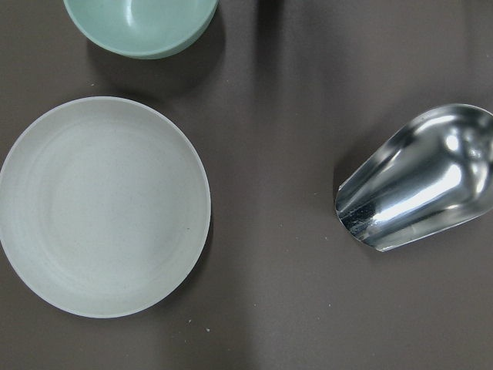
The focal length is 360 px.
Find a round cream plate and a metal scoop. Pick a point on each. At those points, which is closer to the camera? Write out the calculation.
Round cream plate: pixel (99, 204), depth ≈ 34.7 cm
Metal scoop: pixel (420, 189), depth ≈ 31.0 cm
Comparison: 31.0 < 34.7
Closer to the camera: metal scoop
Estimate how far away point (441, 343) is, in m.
0.333
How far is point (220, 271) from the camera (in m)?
0.343
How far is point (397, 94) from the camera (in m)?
0.334
